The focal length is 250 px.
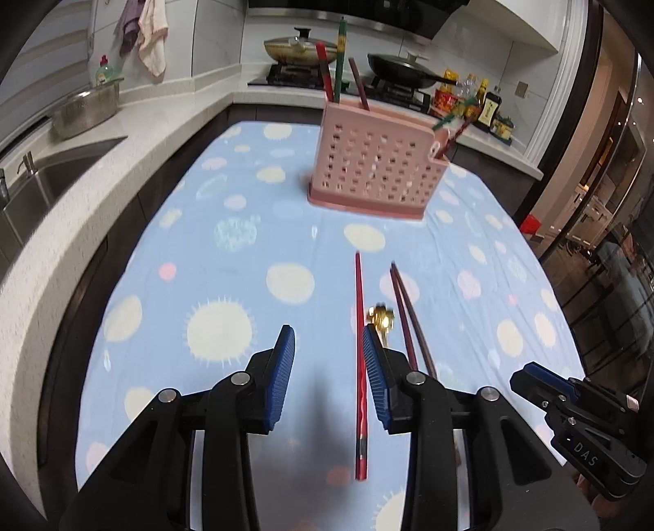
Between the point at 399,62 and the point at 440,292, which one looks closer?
the point at 440,292

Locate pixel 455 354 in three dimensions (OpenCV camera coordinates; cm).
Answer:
(13.3, 9.3, 22.7)

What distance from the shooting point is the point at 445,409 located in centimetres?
6.0

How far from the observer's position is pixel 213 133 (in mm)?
539

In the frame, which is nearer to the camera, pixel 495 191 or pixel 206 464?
pixel 206 464

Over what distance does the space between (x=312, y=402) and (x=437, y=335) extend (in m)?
0.146

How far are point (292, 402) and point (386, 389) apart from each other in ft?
0.428

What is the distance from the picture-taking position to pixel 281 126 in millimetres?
494

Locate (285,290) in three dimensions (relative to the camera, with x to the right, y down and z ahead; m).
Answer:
(-0.042, 0.025, 0.244)

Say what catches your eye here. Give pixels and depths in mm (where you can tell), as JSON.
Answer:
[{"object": "blue tablecloth", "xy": [212, 253], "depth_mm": 252}, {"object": "sink", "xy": [52, 179]}, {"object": "red chopstick", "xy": [360, 368]}]

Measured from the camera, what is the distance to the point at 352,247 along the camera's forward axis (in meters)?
0.300

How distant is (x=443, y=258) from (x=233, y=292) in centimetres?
26.9

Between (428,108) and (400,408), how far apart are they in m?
1.107

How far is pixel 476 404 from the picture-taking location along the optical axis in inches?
2.43

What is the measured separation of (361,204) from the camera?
34.7 cm

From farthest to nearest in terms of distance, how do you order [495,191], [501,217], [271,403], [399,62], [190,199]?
[495,191], [399,62], [501,217], [190,199], [271,403]

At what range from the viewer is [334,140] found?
275mm

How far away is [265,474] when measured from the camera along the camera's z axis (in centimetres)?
13.2
